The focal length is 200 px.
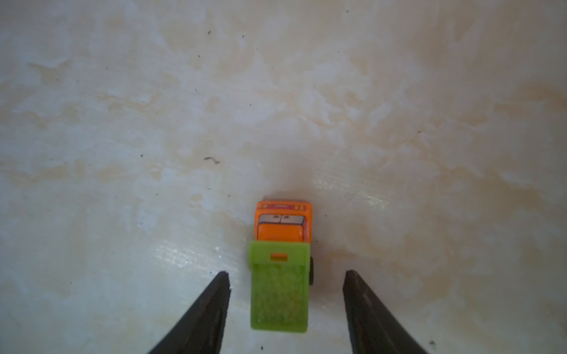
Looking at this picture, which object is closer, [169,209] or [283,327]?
[283,327]

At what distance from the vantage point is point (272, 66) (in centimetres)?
11.1

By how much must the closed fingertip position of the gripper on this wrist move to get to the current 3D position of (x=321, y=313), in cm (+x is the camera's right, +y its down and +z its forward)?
(2.1, 2.6, 1.8)

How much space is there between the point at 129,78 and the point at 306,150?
0.11 m

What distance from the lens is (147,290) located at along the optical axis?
117 mm

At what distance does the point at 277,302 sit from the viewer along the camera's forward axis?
3.55 inches

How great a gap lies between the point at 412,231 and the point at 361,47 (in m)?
0.10

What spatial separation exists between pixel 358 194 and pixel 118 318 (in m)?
0.16

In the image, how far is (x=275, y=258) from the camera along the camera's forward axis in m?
0.09

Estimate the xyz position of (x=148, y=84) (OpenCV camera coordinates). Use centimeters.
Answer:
(-8.0, -4.6, 11.5)

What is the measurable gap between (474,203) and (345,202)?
0.07 metres

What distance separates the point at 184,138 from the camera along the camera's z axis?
0.11 metres

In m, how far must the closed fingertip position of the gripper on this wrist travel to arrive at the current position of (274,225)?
0.03

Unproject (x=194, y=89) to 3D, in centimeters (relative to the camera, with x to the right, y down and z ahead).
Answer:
(-5.3, -4.2, 11.4)

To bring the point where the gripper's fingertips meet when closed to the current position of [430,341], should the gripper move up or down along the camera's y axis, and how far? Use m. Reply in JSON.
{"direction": "down", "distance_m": 0.039}

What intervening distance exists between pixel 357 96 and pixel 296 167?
0.05 metres

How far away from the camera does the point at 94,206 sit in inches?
4.63

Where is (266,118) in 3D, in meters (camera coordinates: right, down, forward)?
(-0.011, -0.026, 0.112)

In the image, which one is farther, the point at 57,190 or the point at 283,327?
the point at 57,190

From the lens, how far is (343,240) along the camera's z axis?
0.11m

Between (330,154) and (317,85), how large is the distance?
0.04m

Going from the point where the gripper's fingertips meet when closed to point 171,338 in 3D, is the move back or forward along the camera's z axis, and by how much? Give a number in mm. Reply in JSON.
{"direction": "back", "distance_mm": 37}

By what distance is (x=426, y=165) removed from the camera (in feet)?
0.35

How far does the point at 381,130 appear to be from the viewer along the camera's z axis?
0.357 ft

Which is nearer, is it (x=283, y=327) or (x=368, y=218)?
(x=283, y=327)
